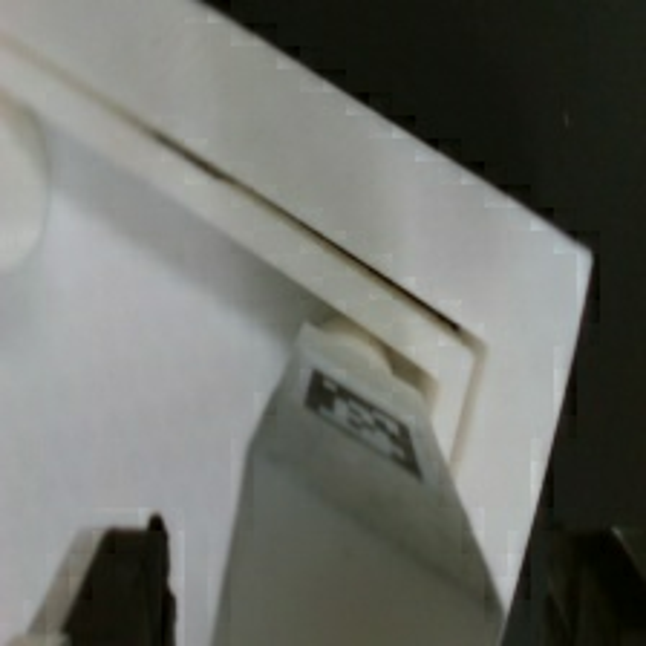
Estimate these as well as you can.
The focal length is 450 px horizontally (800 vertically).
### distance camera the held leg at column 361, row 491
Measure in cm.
It's 5.8 cm away.

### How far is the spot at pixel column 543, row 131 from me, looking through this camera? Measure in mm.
Somewhere near 134 mm.

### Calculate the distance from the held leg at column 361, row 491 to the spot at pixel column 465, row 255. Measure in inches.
Estimated: 2.5 in.

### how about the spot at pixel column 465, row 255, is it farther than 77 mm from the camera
Yes.

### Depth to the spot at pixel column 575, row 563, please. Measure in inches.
Estimated at 2.9 in.

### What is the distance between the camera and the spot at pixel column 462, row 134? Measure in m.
0.135 m.

